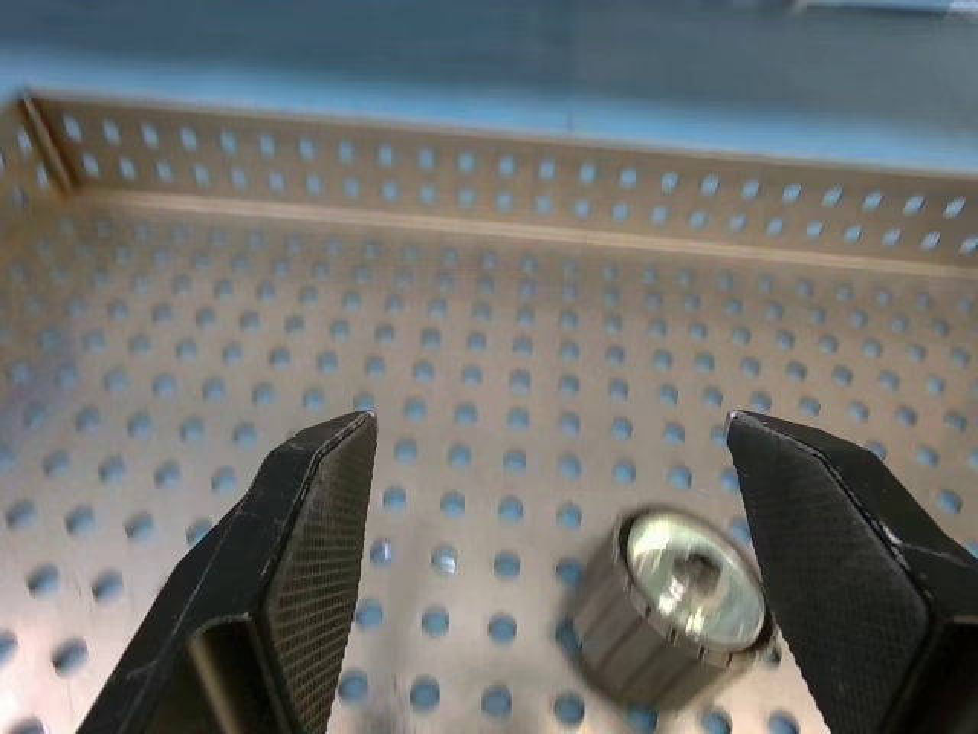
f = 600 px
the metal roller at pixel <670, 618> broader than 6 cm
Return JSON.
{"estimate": false}
